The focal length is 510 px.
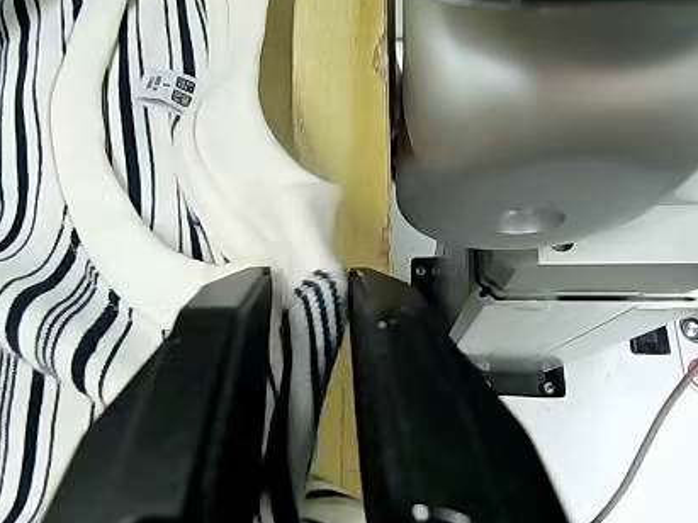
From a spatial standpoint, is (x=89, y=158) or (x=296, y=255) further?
(x=89, y=158)

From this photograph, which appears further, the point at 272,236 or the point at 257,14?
the point at 257,14

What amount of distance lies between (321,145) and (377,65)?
31 mm

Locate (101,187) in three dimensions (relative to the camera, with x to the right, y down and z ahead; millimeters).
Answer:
(-67, -20, 136)

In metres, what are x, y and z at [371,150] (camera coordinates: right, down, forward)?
(0.006, -0.030, 0.137)

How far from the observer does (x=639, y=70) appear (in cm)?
13.0

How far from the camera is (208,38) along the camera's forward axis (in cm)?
15.0

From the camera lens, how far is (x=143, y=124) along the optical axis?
141mm

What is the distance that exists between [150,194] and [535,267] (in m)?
0.169

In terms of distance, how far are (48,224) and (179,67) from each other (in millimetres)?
58

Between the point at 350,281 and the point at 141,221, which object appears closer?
the point at 350,281

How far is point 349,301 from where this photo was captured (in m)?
0.090

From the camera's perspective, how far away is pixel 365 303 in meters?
0.079

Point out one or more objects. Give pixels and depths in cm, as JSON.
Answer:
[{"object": "little neck label", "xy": [175, 90], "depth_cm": 14.5}]

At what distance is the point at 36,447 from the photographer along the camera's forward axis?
0.118 meters

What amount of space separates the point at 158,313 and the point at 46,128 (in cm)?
7.0

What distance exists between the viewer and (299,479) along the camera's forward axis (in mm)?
84

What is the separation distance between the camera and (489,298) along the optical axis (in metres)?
0.282
